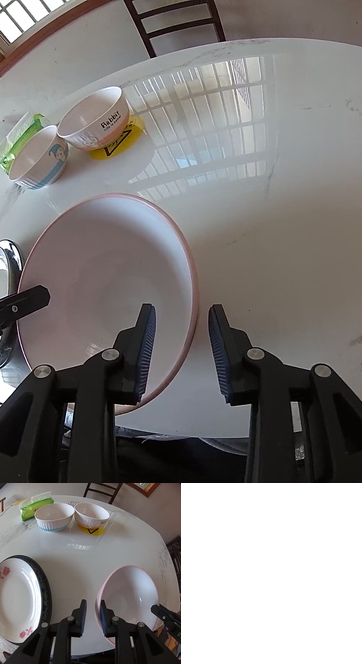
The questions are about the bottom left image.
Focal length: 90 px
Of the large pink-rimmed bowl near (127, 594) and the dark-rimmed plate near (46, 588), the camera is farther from the large pink-rimmed bowl.
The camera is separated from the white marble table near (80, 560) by 21 cm.
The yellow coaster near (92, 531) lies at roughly 26 cm from the camera.
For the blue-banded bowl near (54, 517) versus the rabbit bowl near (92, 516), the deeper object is the rabbit bowl.
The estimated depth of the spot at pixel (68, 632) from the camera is 6 cm.
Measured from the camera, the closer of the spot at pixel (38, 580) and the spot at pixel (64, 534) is the spot at pixel (38, 580).
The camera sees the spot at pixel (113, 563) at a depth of 24 cm.
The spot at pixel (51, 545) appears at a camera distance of 20 cm.
